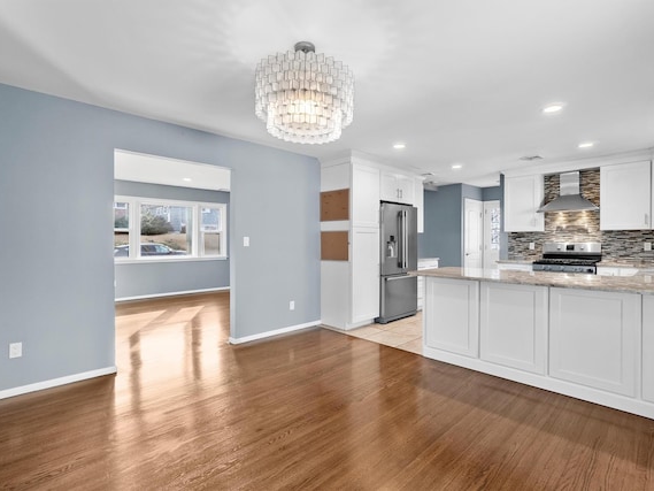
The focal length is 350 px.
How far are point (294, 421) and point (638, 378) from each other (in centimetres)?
247

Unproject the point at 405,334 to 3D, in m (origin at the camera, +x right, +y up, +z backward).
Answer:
(1.04, -1.17, -4.58)

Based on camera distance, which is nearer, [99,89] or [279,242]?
[99,89]

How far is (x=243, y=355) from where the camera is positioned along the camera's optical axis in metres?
3.83

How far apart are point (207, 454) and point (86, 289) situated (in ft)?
6.75

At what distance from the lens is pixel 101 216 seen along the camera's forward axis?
10.9 ft

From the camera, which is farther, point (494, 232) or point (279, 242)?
point (494, 232)

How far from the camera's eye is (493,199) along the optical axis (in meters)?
7.86

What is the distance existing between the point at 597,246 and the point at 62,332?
6493 mm

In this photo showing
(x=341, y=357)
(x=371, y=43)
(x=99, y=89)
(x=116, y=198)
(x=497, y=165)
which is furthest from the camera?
(x=116, y=198)

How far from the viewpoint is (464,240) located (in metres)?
7.42

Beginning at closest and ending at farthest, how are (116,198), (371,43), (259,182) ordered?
(371,43), (259,182), (116,198)

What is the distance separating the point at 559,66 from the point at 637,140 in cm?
265

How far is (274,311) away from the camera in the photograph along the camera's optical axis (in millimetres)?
4622

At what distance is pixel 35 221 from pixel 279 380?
244cm

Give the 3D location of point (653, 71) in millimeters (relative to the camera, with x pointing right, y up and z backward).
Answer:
(2359, 1253, -2417)

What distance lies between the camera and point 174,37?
2162 millimetres

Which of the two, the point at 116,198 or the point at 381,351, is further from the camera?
the point at 116,198

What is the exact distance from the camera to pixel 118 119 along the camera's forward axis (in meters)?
3.40

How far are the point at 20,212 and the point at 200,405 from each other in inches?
83.8

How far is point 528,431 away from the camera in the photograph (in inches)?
87.9

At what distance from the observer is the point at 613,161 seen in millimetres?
4632

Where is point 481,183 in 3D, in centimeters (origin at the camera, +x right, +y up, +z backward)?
(328, 132, -728)
